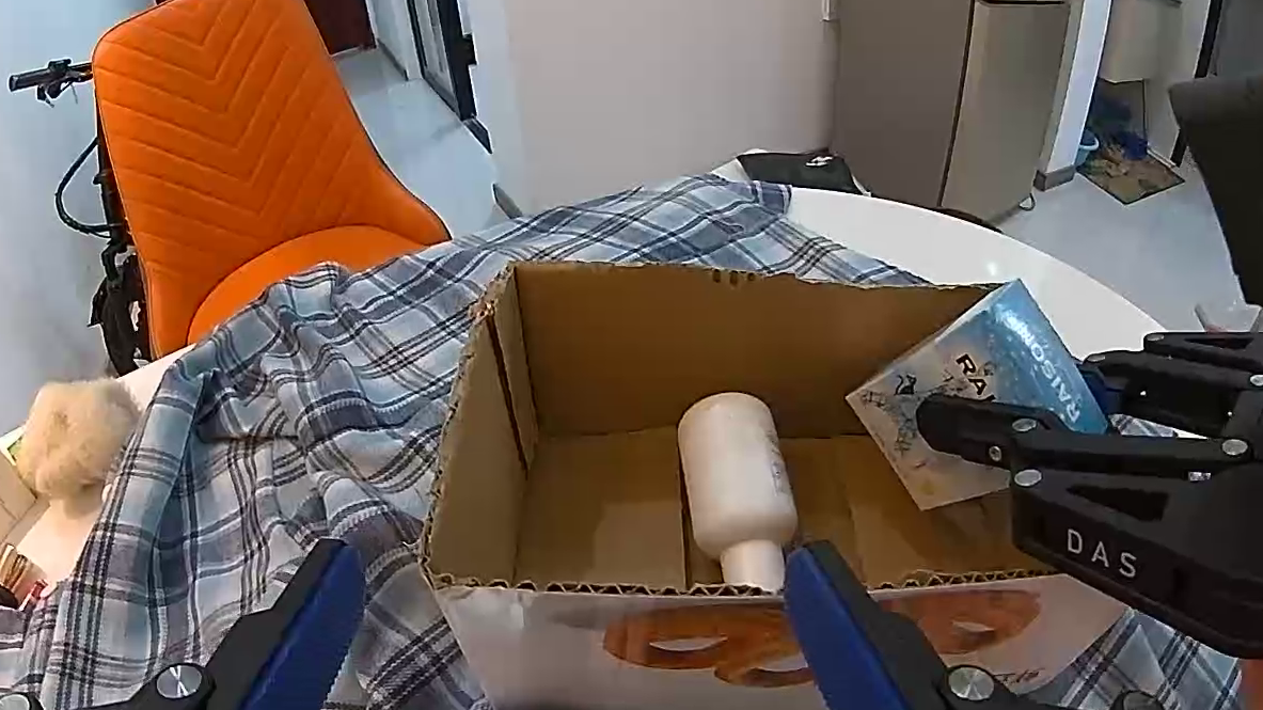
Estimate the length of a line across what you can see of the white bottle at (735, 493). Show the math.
Actual size ≈ 3.7 cm
Opposite edges: (689, 501), (789, 485)
Size in pixels = sqrt((789 - 689)^2 + (501 - 485)^2) = 101 px
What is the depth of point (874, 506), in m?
0.25
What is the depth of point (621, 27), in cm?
139.7
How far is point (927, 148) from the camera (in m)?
1.47
